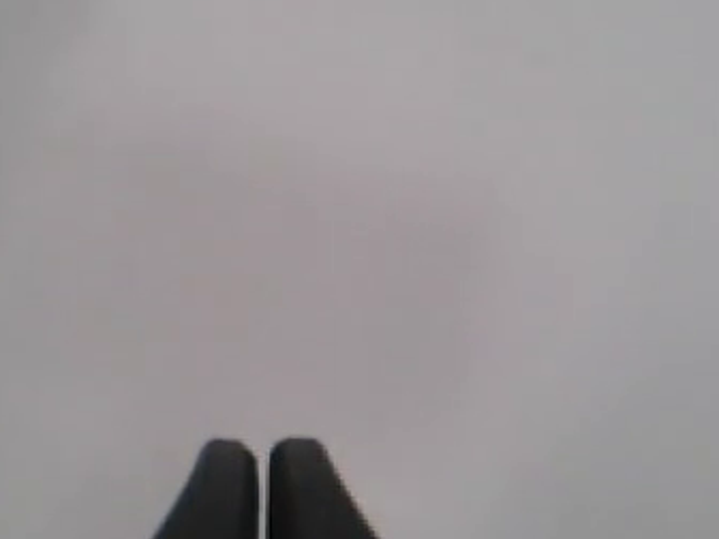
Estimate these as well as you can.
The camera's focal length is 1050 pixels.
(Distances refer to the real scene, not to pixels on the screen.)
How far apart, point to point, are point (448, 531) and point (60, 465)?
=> The direct distance between point (448, 531) and point (60, 465) works out to 0.263 meters.
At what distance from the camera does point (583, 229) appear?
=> Point (583, 229) lies at roughly 0.738 meters from the camera.
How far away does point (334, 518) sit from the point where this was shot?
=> The image puts point (334, 518) at a depth of 0.100 meters.
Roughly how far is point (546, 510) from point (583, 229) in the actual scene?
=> The Euclidean distance from point (546, 510) to point (583, 229) measures 0.192 meters.
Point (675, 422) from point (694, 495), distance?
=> Point (675, 422) and point (694, 495) sit about 0.051 meters from each other.
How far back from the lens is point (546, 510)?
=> Along the camera's viewing axis, point (546, 510) is 0.737 meters out.
